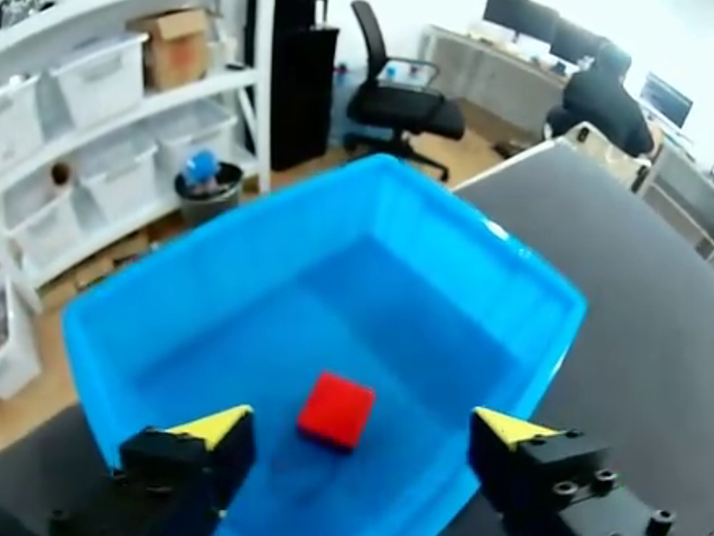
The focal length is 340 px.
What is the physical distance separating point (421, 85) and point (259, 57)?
44.03 inches

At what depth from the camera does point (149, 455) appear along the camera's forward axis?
0.196 feet

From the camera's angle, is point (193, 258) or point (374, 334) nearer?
point (193, 258)

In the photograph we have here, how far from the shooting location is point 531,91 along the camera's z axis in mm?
2339

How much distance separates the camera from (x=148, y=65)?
82.5 cm

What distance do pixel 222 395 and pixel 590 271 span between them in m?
0.355

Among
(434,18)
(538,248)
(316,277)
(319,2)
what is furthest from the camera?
(434,18)

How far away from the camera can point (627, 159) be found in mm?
1164

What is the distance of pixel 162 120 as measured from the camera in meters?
1.137

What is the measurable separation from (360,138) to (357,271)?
1620mm

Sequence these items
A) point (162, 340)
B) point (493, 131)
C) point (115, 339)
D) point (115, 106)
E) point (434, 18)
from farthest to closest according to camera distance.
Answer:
point (493, 131), point (434, 18), point (115, 106), point (162, 340), point (115, 339)

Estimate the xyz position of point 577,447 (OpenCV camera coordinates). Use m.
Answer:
(0.052, 0.042, 0.060)

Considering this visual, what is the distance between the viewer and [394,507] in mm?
142

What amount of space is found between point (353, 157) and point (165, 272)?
5.695ft

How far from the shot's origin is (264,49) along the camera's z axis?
99.2 cm

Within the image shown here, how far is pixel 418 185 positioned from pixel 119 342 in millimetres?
204

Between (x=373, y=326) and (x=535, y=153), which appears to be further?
(x=535, y=153)

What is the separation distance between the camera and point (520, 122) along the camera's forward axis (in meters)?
2.559

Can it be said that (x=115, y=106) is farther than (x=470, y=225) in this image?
Yes

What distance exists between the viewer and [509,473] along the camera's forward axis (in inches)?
2.71

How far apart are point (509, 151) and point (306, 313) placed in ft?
7.862

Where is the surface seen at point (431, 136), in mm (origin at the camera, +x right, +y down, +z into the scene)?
(496, -885, 2143)

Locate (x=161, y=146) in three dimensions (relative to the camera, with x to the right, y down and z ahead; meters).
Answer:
(-0.708, -0.447, 1.037)
